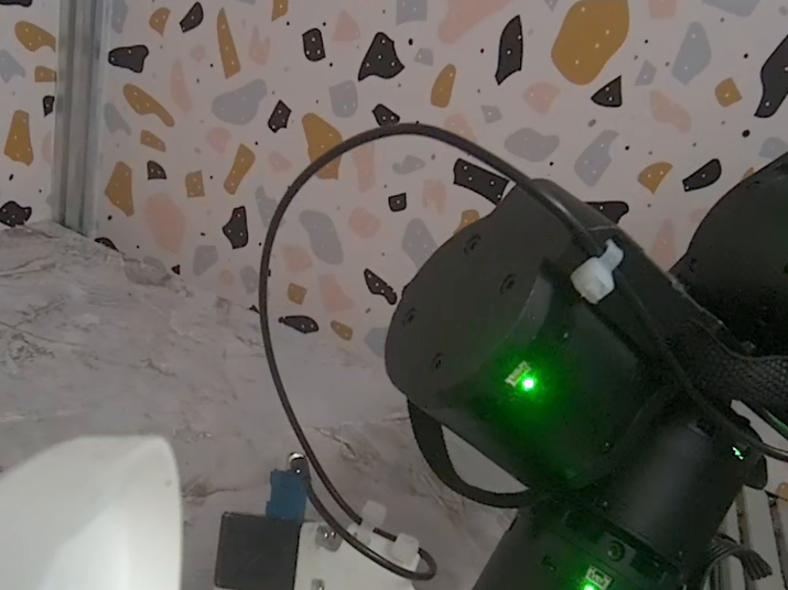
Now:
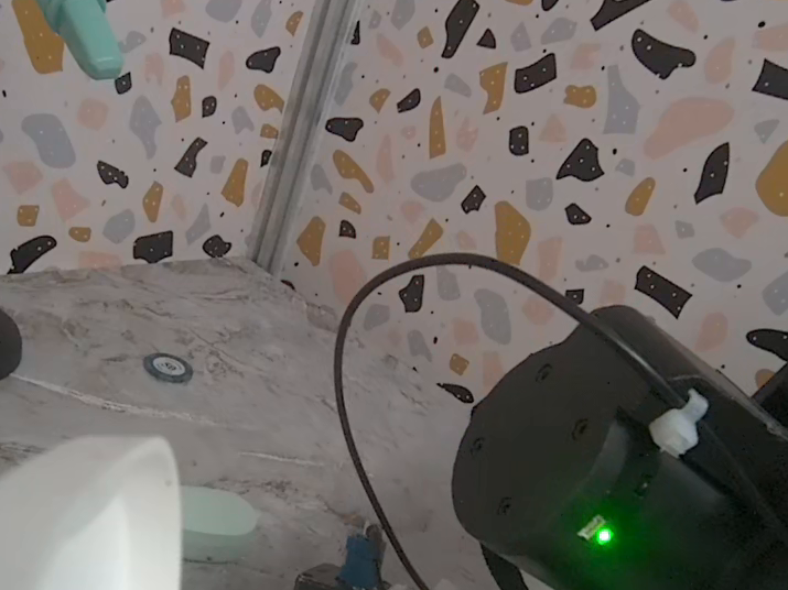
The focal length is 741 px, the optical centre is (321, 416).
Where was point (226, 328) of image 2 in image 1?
[31, 305]
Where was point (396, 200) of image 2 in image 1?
[200, 130]
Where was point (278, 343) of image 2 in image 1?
[93, 311]
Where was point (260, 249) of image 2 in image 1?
[65, 208]
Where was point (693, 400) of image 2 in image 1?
moved
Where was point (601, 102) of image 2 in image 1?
out of view
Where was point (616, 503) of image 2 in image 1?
moved
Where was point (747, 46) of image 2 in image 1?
out of view
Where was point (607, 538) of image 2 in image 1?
moved
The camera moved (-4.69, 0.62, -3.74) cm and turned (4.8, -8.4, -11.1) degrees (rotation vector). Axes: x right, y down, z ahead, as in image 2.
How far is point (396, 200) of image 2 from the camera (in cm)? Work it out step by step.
Same point in image 1: (200, 130)
Lens distortion: small, but non-square pixels can throw off triangulation
Estimated depth ≈ 84.3 cm
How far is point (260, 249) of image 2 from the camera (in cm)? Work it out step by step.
Same point in image 1: (65, 208)
Lens distortion: small, but non-square pixels can throw off triangulation
Estimated depth ≈ 93.7 cm
